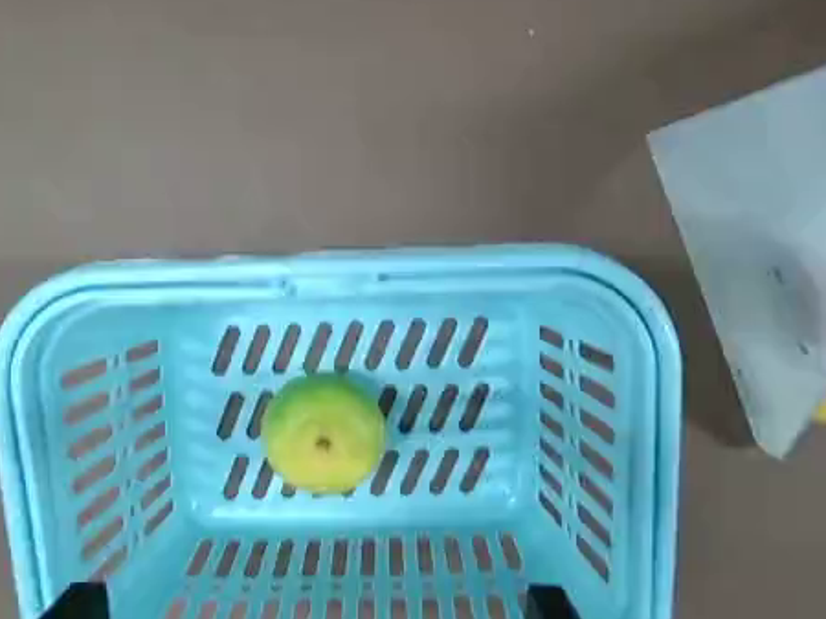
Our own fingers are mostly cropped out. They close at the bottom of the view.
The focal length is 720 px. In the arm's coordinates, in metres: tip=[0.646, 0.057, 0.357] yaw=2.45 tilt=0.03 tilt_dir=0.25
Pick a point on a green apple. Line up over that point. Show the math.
Green apple: pixel (323, 434)
Spot straight below the gripper: (364, 360)
Gap right in the picture ≈ -0.024 m
Gap up in the picture ≈ -0.037 m
Picture right, in the arm's axes = (cos(yaw), sin(yaw)) = (cos(2.45), sin(2.45)) = (-0.770, 0.638)
Picture up, in the arm's axes = (-sin(yaw), cos(yaw)) = (-0.638, -0.770)
Move = gap right × picture right + gap up × picture up = -0.024 × (-0.770, 0.638) + (-0.037) × (-0.638, -0.770) = (0.042, 0.013) m
Goal = tip + move = (0.646, 0.057) + (0.042, 0.013) = (0.688, 0.070) m
Distance to move = √(0.042² + 0.013²) = 0.044 m
Lined up before moving (within 0.02 m)? 0.044 ≥ 0.02, so no
